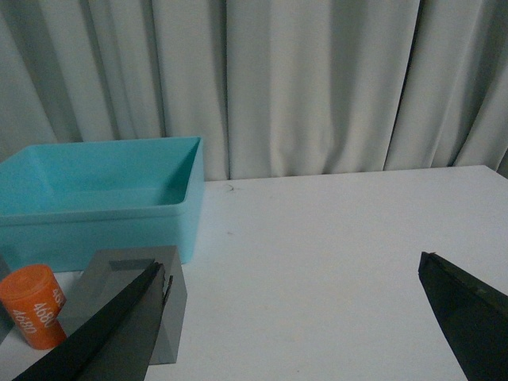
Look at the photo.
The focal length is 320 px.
The lateral offset of the cylinder seen at [34, 305] from the gripper fingertips is twenty-two centimetres to the left.
The side of the gripper that the square-recess cube seen at [172, 316] is on is the left.
From the hand camera's perspective, the cylinder seen at [34, 305] is offset from the gripper centerline by eighteen centimetres down.
The forward distance from the fingertips along the approach axis to the cylinder seen at [34, 305] is thirteen centimetres.
